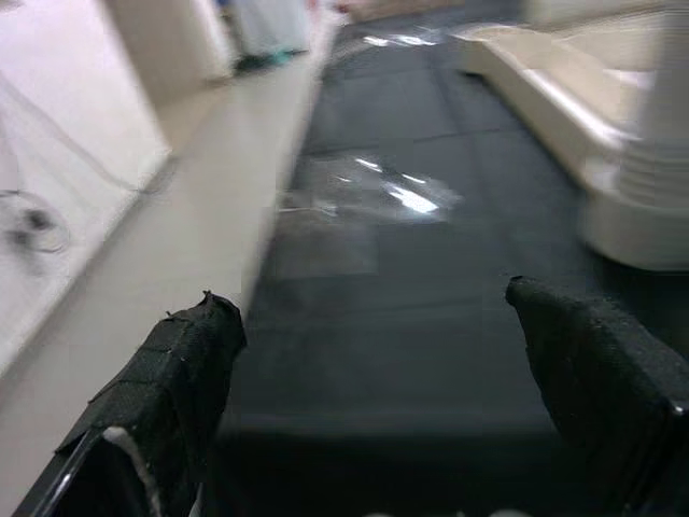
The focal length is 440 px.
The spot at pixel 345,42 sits 68.9 cm from the camera.
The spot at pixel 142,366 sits 7.0 cm from the camera.
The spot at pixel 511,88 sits 39.7 cm from the camera.
